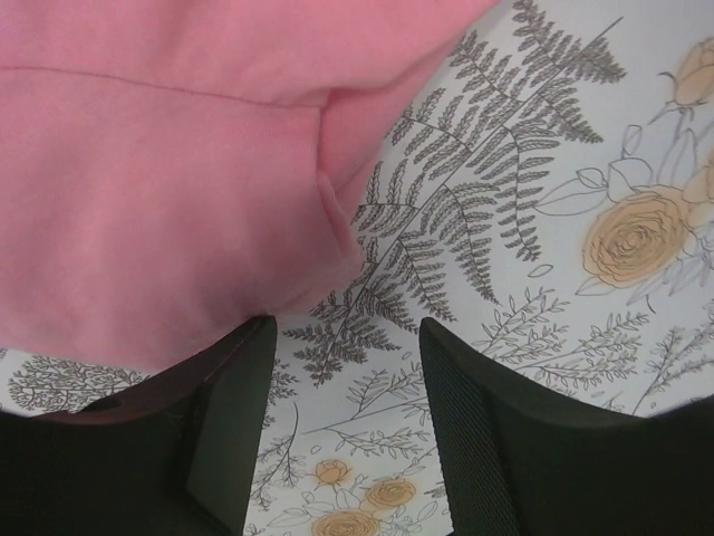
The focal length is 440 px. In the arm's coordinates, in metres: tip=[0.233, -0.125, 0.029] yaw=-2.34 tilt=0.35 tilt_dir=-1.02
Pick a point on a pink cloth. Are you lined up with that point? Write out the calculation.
Pink cloth: pixel (190, 142)
Where the gripper would land: (340, 295)
Gap right in the image ≈ -0.036 m
Gap up in the image ≈ 0.067 m
Image right, in the arm's axes = (cos(yaw), sin(yaw)) = (cos(-2.34), sin(-2.34)) = (-0.696, -0.718)
Image up, in the arm's axes = (-sin(yaw), cos(yaw)) = (0.718, -0.696)
Move = gap right × image right + gap up × image up = -0.036 × (-0.696, -0.718) + 0.067 × (0.718, -0.696) = (0.073, -0.021) m
Goal = tip + move = (0.233, -0.125) + (0.073, -0.021) = (0.306, -0.146) m
Length of the move = √(0.073² + (-0.021)²) = 0.076 m
Lined up (within 0.02 m)? 0.076 ≥ 0.02, so no
